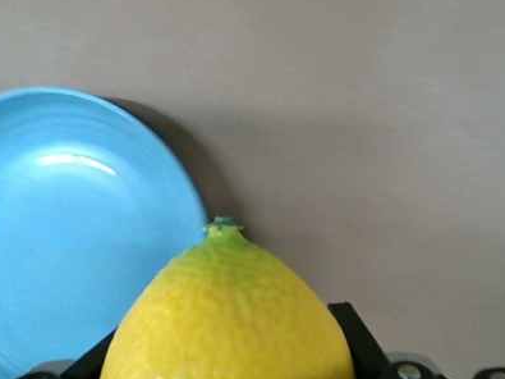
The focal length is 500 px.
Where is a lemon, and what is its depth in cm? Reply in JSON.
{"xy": [228, 352], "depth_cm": 9.9}
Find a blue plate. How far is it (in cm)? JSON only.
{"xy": [42, 209], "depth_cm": 29.3}
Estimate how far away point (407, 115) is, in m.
0.256
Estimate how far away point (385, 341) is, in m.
0.259
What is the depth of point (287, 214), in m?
0.269
